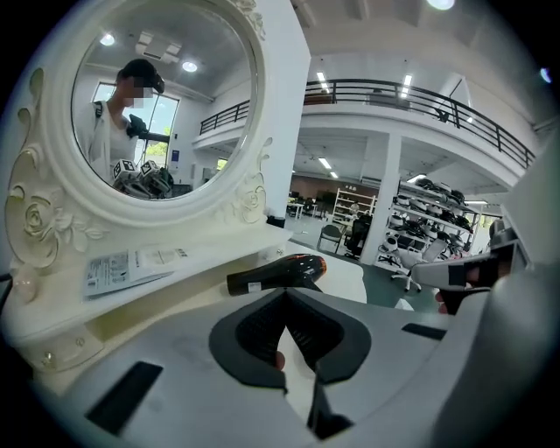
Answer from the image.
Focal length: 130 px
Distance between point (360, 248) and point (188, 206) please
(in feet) around 9.2 feet
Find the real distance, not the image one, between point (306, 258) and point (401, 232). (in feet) around 8.2 feet
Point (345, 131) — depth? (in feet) around 7.0 feet
